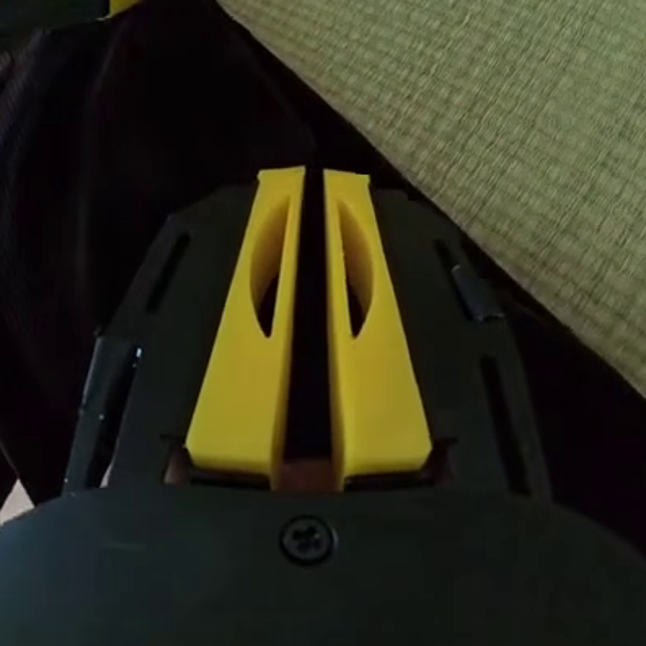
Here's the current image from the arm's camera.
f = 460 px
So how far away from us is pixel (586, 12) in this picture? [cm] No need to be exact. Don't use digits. Eighteen centimetres
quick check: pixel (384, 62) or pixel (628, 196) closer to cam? Pixel (628, 196)
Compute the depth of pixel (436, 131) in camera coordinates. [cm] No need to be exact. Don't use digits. Twenty-two centimetres
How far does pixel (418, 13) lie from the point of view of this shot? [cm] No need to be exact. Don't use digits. Twenty-two centimetres
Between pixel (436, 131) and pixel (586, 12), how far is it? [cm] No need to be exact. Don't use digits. Eleven centimetres
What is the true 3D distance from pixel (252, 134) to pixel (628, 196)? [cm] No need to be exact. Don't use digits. Twenty centimetres
